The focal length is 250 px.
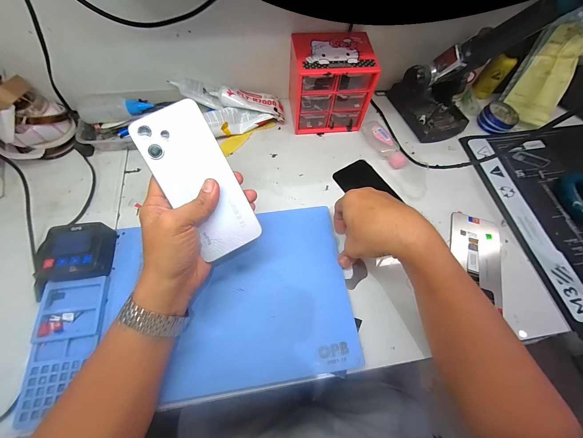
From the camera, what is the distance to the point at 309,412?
430mm

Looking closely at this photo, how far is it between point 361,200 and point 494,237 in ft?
0.806

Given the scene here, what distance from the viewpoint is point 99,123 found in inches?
16.65

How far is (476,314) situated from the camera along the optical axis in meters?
0.245

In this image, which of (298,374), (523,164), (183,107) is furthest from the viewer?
(523,164)

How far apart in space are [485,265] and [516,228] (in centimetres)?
9.0

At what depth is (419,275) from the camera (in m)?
0.258

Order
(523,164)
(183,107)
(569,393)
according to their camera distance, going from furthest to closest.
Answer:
(569,393) → (523,164) → (183,107)

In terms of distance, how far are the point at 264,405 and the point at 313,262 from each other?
0.909ft

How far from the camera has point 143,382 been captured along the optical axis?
243 millimetres

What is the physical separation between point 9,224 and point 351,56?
1.959 feet

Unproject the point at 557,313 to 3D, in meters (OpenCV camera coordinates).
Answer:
(0.353, 0.126, 0.335)

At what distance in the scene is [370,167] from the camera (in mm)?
441

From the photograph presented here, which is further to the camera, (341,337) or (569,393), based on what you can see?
(569,393)

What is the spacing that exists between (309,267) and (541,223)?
1.229 feet

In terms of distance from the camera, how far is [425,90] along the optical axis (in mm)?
432

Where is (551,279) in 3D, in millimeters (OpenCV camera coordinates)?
(369, 85, 357)

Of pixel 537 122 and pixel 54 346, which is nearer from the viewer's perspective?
pixel 54 346

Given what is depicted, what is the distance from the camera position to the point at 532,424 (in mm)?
210

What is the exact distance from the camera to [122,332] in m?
0.239

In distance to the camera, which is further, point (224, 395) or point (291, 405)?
point (291, 405)

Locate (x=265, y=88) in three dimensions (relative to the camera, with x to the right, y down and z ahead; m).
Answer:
(-0.055, -0.270, 0.520)

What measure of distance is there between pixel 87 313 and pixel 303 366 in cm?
27.5
